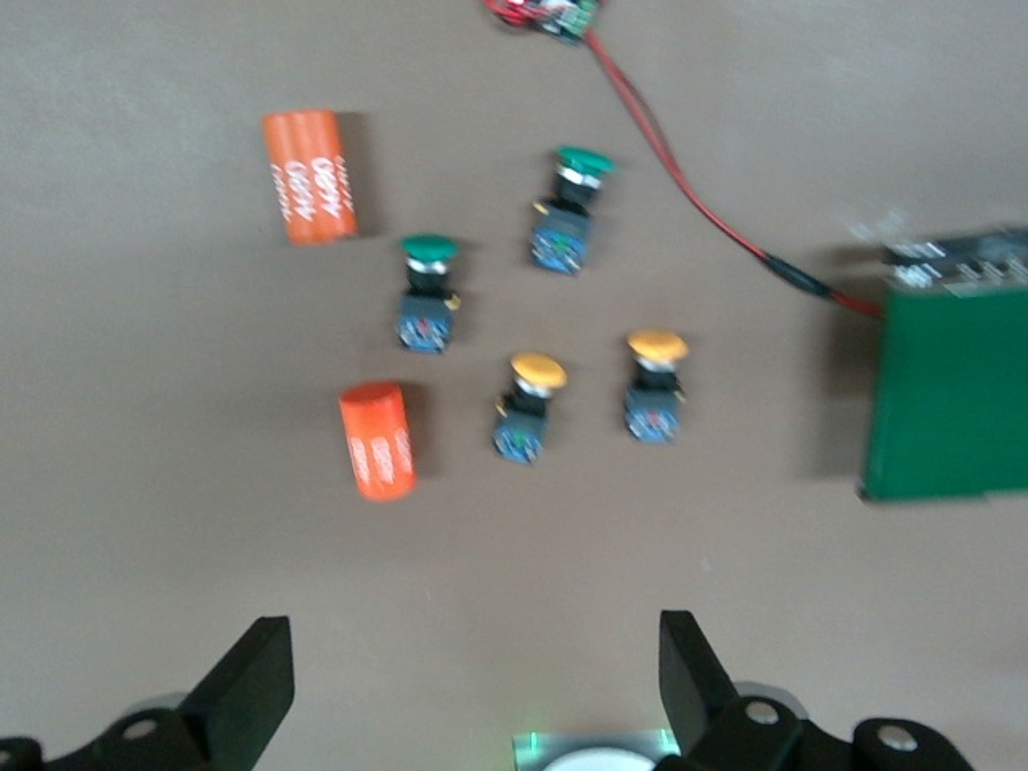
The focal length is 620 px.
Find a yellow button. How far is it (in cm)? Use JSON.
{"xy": [540, 370], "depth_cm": 45.5}
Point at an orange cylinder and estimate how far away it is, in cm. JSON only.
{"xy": [305, 145], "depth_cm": 38.7}
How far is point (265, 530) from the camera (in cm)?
54.5
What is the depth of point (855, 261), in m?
0.436
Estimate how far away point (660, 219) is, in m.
0.432
